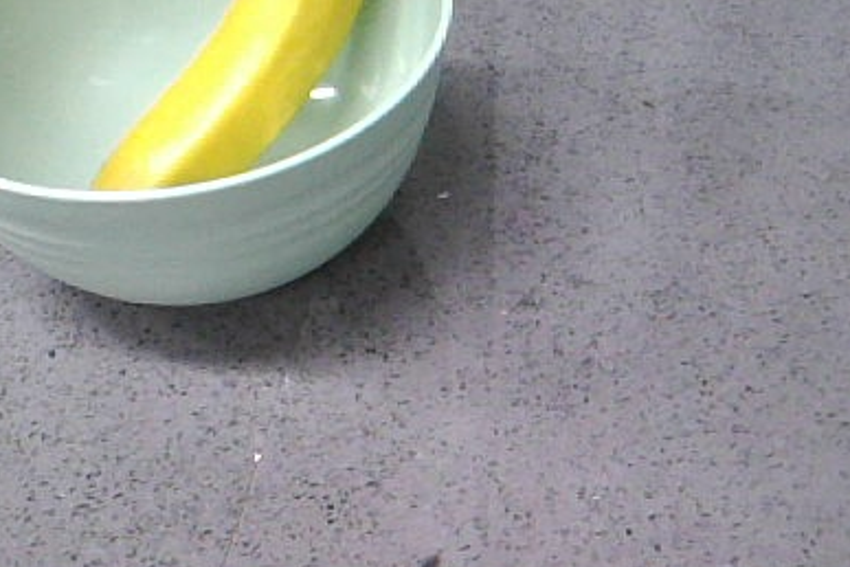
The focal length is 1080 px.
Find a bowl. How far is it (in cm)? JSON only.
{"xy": [45, 25], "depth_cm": 43.8}
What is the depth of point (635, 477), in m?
0.36
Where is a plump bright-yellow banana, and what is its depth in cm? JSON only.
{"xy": [251, 78], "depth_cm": 40.1}
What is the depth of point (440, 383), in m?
0.39
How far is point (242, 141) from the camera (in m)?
0.40
